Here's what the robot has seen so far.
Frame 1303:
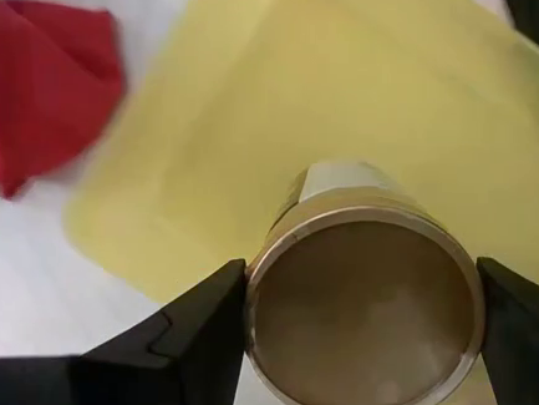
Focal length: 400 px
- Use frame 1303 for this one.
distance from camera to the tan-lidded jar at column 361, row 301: 98 millimeters.
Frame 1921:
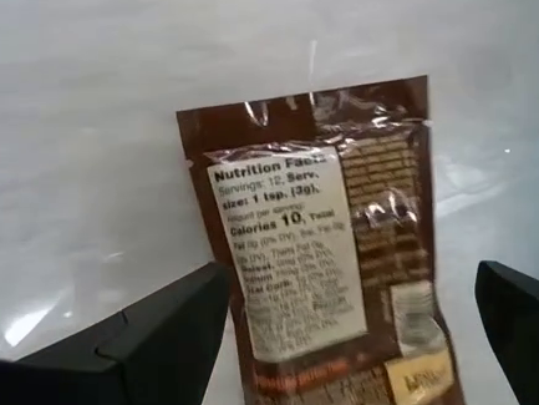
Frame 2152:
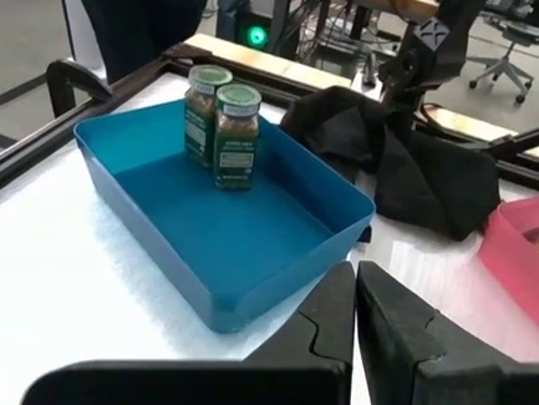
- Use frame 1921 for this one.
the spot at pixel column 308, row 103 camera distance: 128 millimeters.
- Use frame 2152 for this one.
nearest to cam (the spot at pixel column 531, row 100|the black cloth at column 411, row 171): The black cloth at column 411, row 171.
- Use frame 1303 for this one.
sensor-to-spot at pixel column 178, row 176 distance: 254 millimeters.
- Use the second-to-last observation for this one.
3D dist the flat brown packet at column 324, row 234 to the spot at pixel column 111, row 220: 65 millimeters.
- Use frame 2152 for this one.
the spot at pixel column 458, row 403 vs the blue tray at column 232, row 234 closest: The spot at pixel column 458, row 403.
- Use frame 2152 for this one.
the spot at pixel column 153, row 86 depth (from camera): 618 millimeters.
